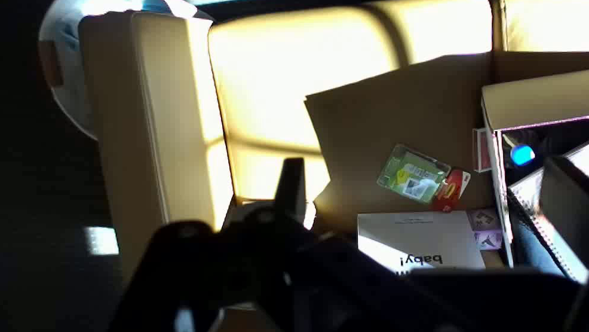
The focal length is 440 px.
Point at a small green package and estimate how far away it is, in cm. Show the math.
Pixel: (412, 175)
Endpoints: (386, 163), (438, 186)
Apparent span = sqrt((438 - 386)**2 + (186 - 163)**2) = 57 px
Real span ~ 11.6 cm
Distance = focal length * real span / apparent span = 440 * 11.6 / 57 = 89.5 cm
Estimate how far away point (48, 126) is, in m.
1.483
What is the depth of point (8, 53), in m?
1.445
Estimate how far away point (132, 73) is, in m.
0.709
